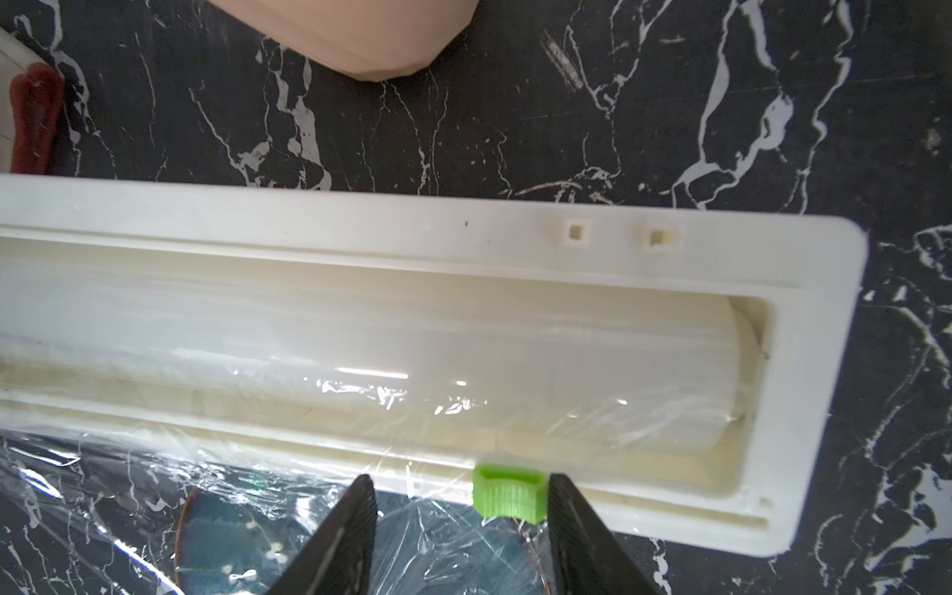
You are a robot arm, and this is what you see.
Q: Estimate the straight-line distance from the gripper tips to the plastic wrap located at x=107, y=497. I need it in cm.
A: Close to 28.7 cm.
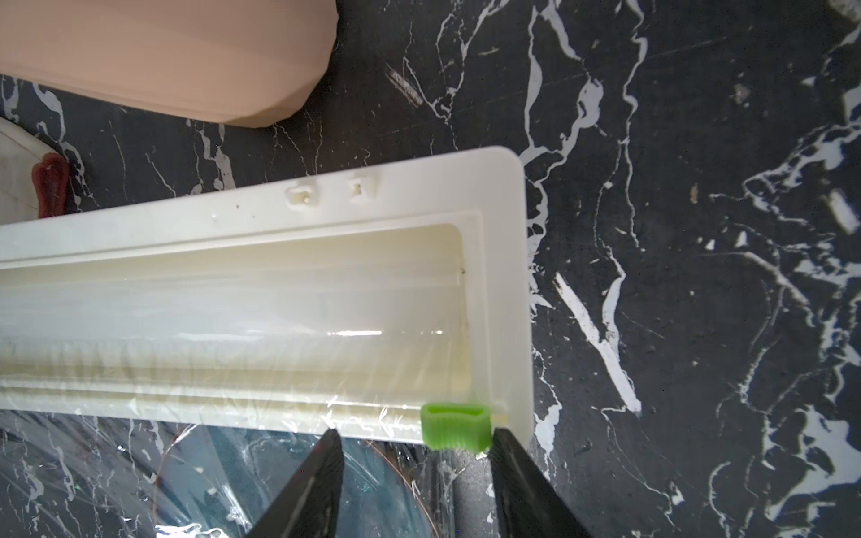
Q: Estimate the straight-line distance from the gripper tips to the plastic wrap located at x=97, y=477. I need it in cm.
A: Close to 35.8 cm.
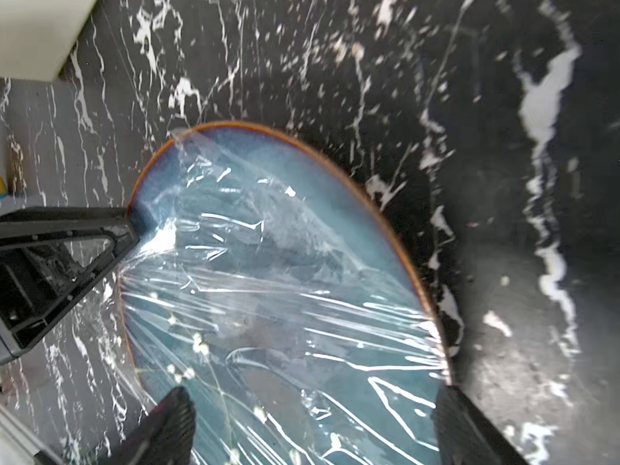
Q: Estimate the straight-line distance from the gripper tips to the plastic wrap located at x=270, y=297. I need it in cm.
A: Close to 8.3 cm.
